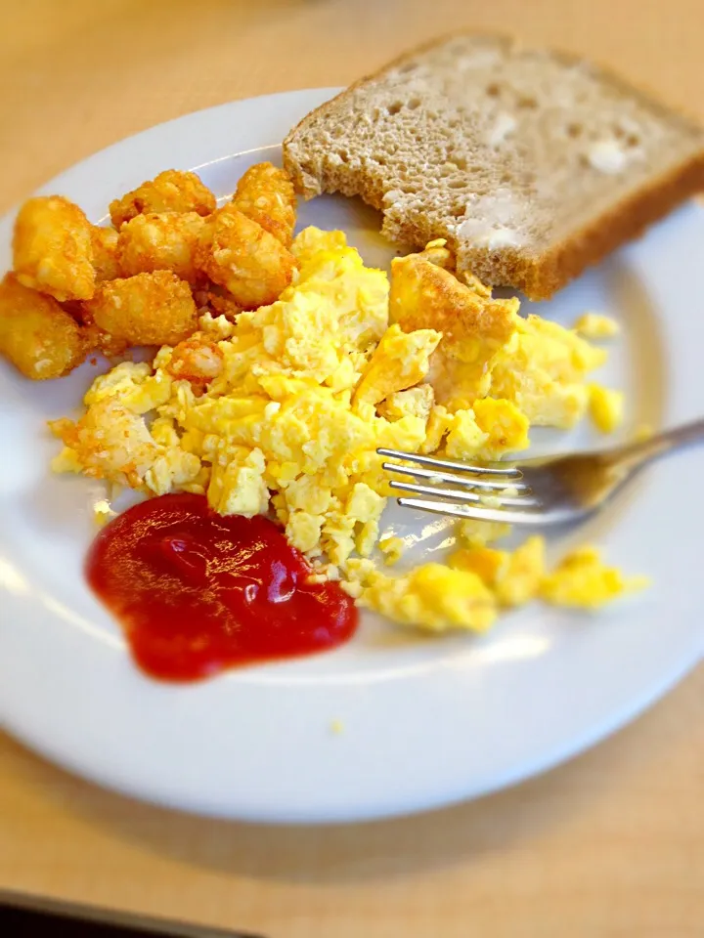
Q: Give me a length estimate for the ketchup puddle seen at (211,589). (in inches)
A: 2.7 inches
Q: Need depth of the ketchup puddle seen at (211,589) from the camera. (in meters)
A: 0.280 meters
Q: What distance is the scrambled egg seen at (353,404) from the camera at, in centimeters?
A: 30.0 centimeters
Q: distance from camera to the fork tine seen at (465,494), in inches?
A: 11.3 inches
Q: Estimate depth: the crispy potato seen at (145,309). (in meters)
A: 0.316 meters
